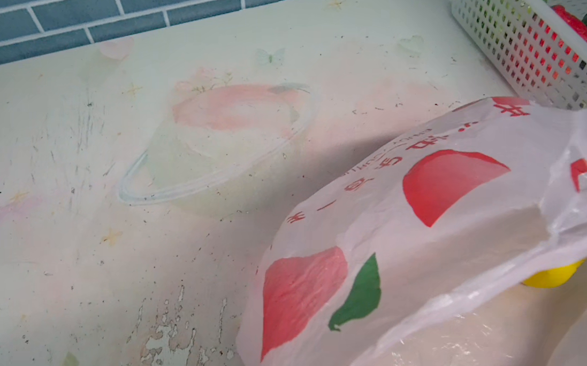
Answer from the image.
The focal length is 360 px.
Could you estimate how far the spot at x=266, y=148 is from the camera?
=> 0.442 metres.
Please tell me the depth of the spot at x=351, y=123 as seen from the camera.
=> Estimated at 0.467 metres.
How far does the camera sit from the spot at x=206, y=237?
=> Looks like 0.378 metres.
How much greater is the camera distance to the spot at x=138, y=52 than to the spot at x=228, y=341?
=> It's 0.219 metres deeper.
